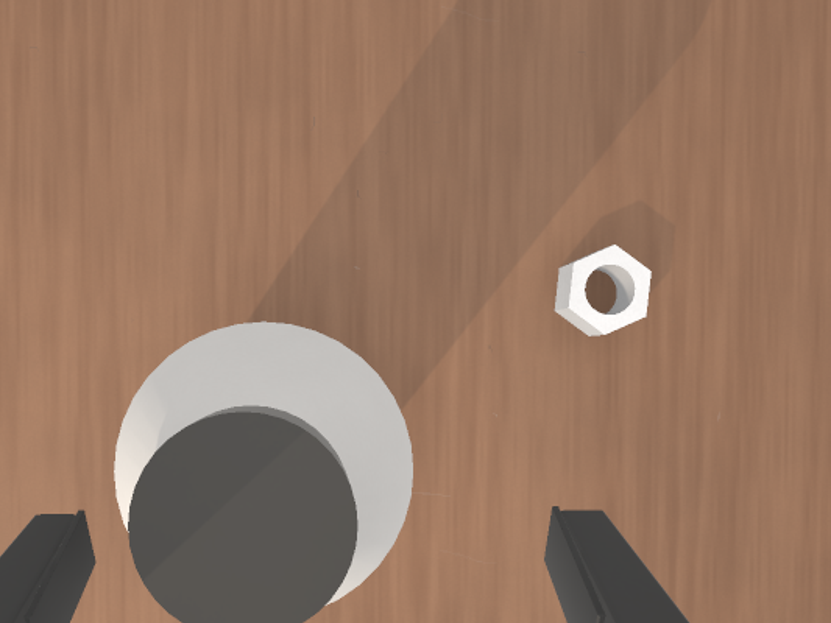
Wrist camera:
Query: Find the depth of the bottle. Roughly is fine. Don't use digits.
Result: four inches
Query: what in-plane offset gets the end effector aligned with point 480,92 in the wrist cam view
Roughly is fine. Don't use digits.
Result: right by two inches / up by two inches
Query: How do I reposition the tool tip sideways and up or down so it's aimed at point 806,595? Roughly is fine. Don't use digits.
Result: right by seven inches / down by five inches
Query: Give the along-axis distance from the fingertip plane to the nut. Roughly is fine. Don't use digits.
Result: six inches
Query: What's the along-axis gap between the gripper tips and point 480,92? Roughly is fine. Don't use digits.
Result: seven inches
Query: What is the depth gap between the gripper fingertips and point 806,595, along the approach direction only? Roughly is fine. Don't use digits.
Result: four inches
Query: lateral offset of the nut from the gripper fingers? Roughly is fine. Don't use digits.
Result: right by four inches
